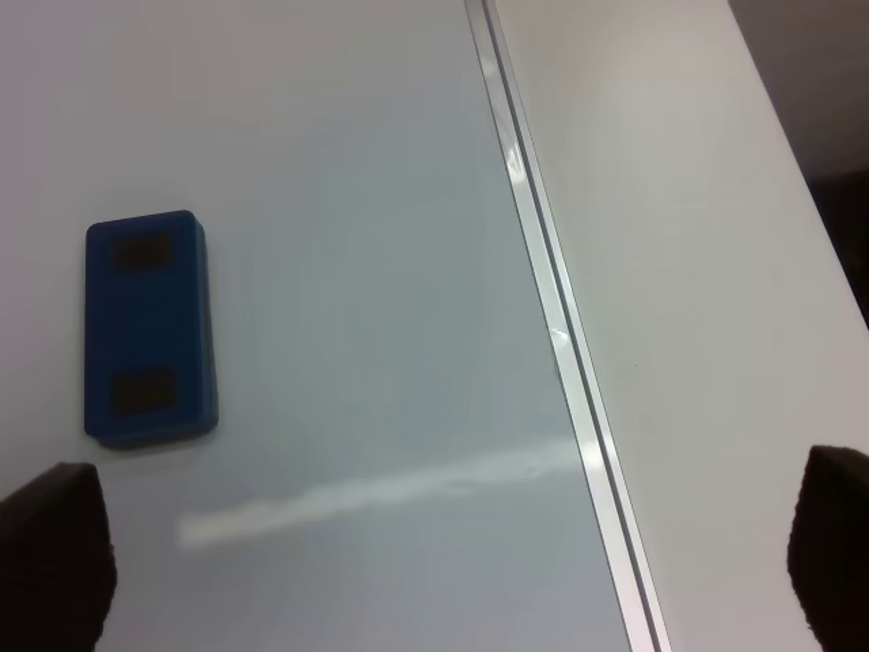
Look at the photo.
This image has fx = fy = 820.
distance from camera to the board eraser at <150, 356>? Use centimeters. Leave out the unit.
39.0
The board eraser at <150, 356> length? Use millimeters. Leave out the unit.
116
